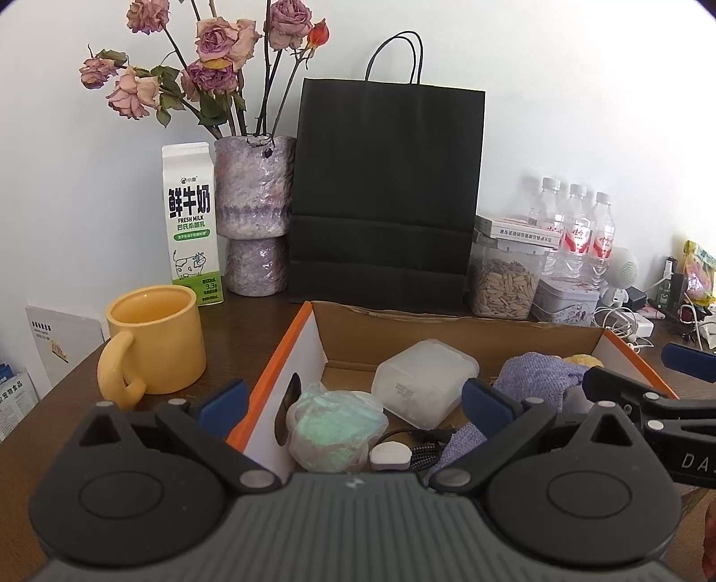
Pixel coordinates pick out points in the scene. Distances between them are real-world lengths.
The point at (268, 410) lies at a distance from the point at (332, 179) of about 33.4 cm.
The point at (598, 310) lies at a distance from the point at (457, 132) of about 41.4 cm.
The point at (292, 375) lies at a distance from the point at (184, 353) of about 11.6 cm.
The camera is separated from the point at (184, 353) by 27.6 cm.
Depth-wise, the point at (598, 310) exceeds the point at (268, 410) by 31.3 cm.
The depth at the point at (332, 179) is 43.2 cm.
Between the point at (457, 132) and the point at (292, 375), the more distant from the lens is the point at (457, 132).
